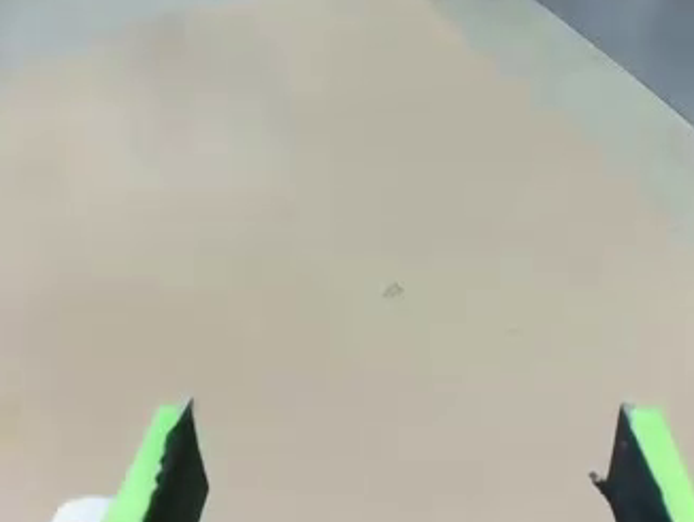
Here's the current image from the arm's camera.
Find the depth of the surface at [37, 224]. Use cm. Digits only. 69.8
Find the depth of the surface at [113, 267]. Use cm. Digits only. 64.6
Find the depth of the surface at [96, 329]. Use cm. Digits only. 59.6
